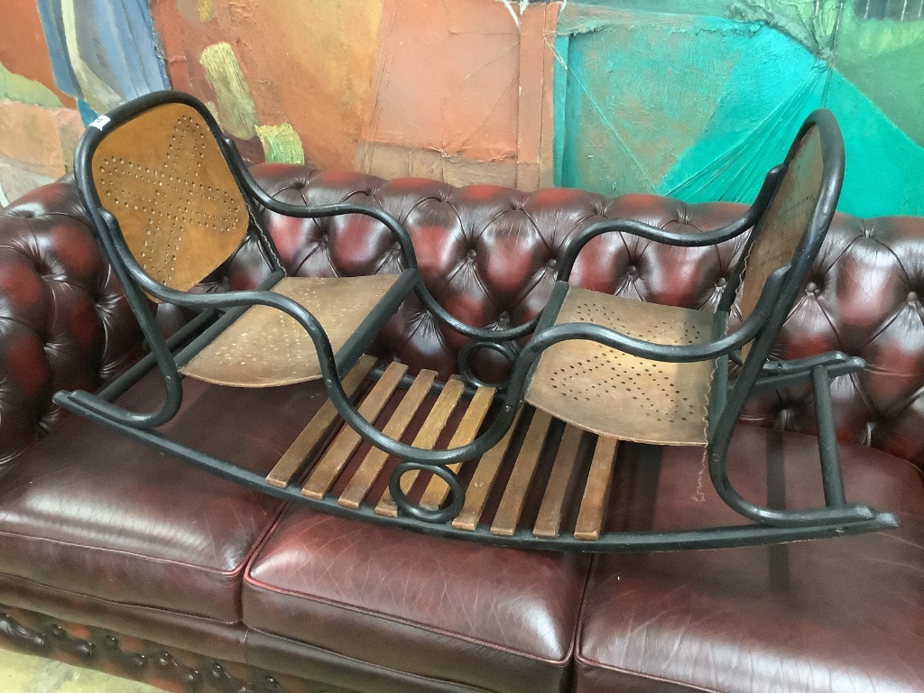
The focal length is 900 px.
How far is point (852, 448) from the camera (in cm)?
139.5
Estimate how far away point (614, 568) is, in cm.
125.0
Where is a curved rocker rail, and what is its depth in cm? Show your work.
Position in the image: (468, 485)
Edge pixels: (61, 401), (895, 524)
Size in pixels = sqrt((895 - 61)^2 + (524 - 401)^2) = 843 px
True size ≈ 126.2 cm
Distance = focal length * true size / size in pixels = 900 * 126.2 / 843 = 134.7 cm
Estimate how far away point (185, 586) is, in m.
1.277
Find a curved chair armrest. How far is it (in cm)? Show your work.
Position in the image: (398, 237)
Edge pixels: (224, 141), (517, 337)
Size in pixels = sqrt((517 - 224)^2 + (337 - 141)^2) = 353 px
True size ≈ 58.6 cm
Distance = focal length * true size / size in pixels = 900 * 58.6 / 353 = 149.4 cm
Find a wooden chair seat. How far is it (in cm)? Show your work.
Position in the image: (283, 337)
Edge pixels: (189, 376), (396, 274)
Size in pixels = sqrt((396 - 189)^2 + (376 - 274)^2) = 231 px
True size ≈ 36.1 cm
Distance = focal length * true size / size in pixels = 900 * 36.1 / 231 = 140.6 cm
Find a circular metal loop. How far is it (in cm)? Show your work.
Position in the image: (416, 508)
Edge pixels: (389, 477), (461, 506)
Size in pixels = sqrt((461 - 389)^2 + (506 - 477)^2) = 78 px
True size ≈ 10.8 cm
Distance = focal length * true size / size in pixels = 900 * 10.8 / 78 = 124.6 cm
